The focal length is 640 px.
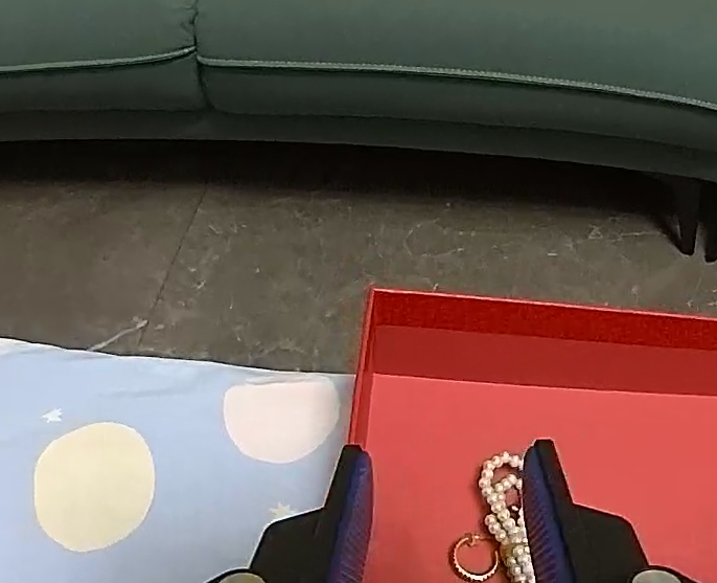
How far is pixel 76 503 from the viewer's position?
0.730 ft

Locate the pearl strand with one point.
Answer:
(505, 514)

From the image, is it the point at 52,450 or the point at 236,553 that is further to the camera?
the point at 52,450

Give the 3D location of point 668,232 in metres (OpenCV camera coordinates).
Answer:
(0.481, -0.094, 0.928)

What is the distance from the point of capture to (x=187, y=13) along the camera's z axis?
2.211ft

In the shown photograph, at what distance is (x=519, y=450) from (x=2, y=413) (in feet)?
0.72

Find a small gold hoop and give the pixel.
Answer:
(473,556)

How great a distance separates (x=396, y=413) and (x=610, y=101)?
0.55m

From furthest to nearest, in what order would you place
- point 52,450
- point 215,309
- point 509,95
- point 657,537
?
point 215,309, point 509,95, point 52,450, point 657,537

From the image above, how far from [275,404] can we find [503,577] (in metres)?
0.11

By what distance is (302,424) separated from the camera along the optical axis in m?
0.25

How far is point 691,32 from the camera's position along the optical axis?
63.7 cm

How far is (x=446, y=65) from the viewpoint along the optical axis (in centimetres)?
65.5

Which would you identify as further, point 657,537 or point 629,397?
point 629,397

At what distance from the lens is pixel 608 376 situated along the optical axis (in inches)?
9.89

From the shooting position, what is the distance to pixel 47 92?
2.333 ft

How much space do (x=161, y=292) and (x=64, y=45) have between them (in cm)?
34.6

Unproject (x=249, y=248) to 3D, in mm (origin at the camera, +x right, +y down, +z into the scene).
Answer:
(-154, -60, 901)

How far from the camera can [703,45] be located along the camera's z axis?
2.073 ft
